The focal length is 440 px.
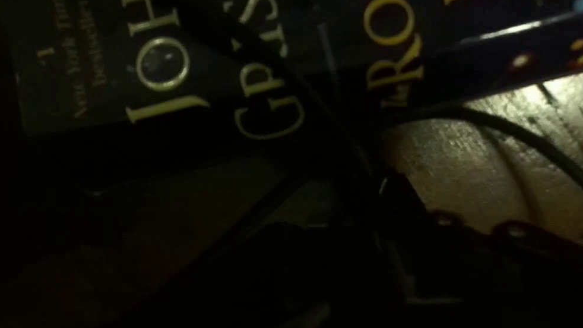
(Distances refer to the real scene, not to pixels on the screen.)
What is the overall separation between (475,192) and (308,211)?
0.069 meters

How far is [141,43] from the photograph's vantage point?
0.118m

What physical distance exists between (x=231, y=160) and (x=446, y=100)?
0.276 feet

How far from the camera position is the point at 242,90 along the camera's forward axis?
0.117 meters

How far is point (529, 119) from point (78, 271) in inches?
7.71

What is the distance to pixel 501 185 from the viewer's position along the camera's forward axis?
17.7 cm

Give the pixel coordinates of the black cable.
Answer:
(507,123)

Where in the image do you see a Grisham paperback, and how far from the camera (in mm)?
(322, 8), 116 mm

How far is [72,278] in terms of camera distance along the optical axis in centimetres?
19.1

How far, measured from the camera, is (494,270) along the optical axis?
0.097 metres

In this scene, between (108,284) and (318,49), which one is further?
(108,284)

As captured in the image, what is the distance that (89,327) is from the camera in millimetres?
199

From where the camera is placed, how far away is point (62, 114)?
11.9cm

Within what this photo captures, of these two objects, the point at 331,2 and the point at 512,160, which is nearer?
the point at 331,2

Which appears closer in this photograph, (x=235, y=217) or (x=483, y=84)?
(x=483, y=84)

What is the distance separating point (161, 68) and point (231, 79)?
0.063 ft

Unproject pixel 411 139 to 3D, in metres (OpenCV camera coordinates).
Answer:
(0.047, -0.010, 0.170)

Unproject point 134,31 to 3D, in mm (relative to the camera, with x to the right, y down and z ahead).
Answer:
(-43, -36, 118)

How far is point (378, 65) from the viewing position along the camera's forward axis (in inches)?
4.60
